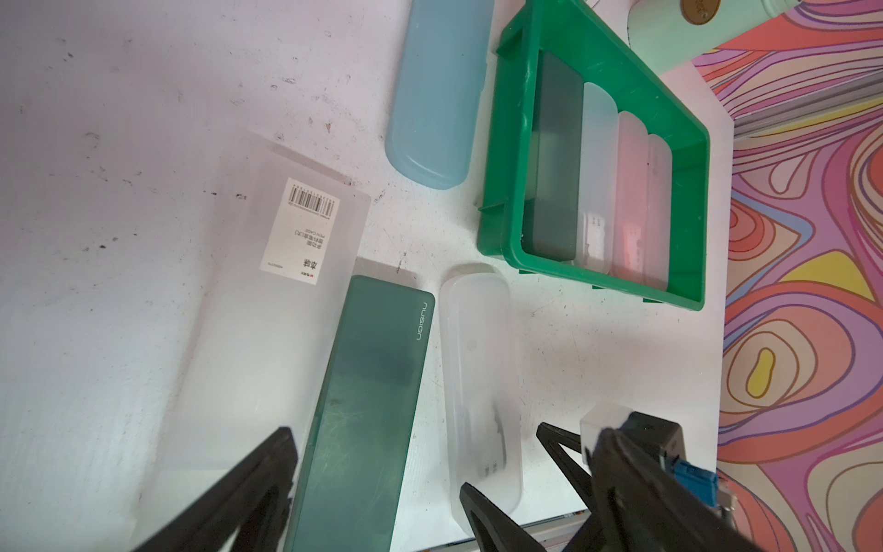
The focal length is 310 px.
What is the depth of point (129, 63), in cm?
17.0
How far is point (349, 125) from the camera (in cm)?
23.5
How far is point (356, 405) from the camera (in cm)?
21.2
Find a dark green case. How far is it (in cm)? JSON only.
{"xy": [347, 491], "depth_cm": 20.8}
